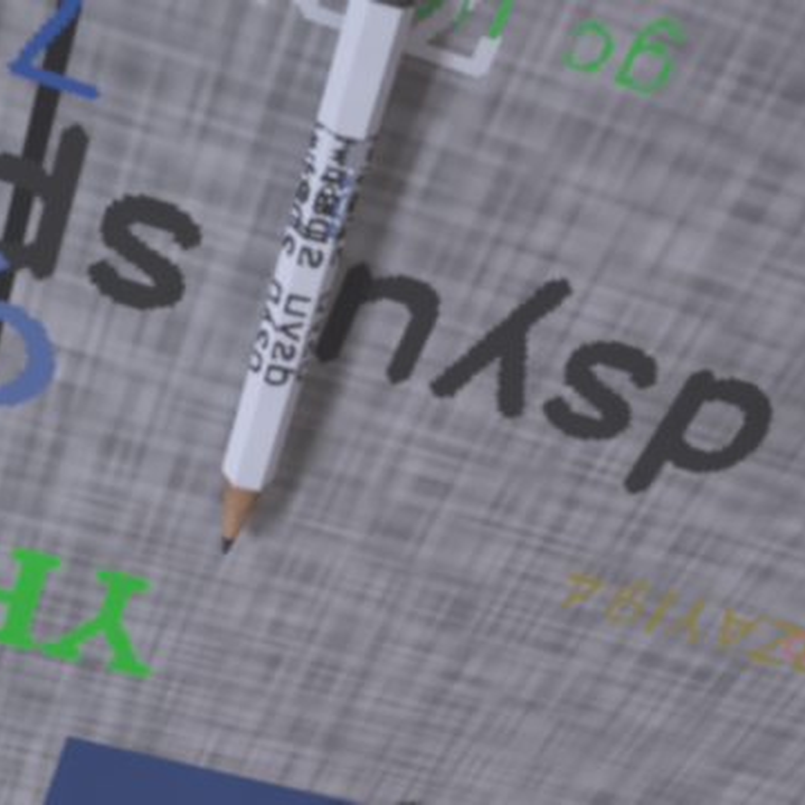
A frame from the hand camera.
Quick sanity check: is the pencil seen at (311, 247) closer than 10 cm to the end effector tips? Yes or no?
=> Yes
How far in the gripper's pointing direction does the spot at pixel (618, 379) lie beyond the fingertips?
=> Approximately 9.2 cm
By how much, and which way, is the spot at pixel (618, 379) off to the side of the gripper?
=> Right by 4.9 cm
